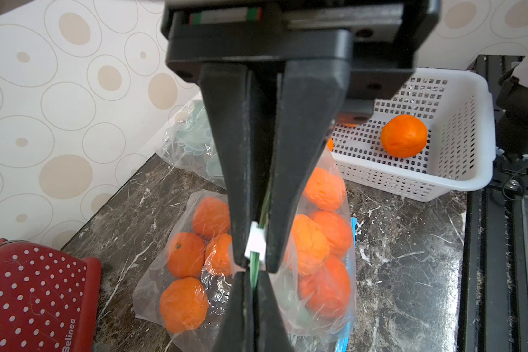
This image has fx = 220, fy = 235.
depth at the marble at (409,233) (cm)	35
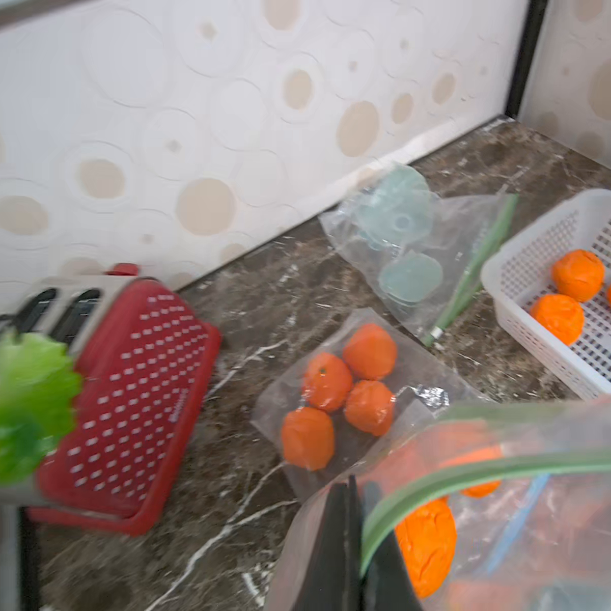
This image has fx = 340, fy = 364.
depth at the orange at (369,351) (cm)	46
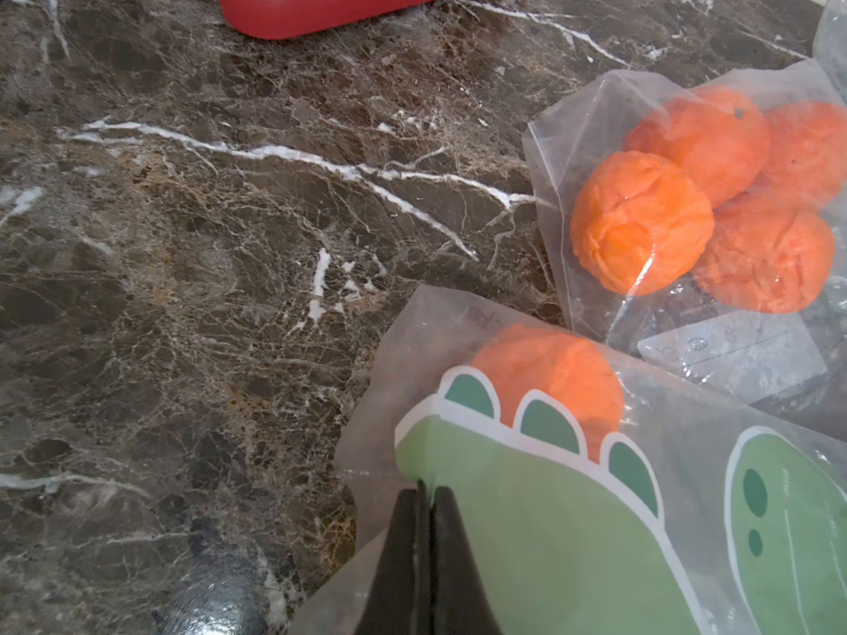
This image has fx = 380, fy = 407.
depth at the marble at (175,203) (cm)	20
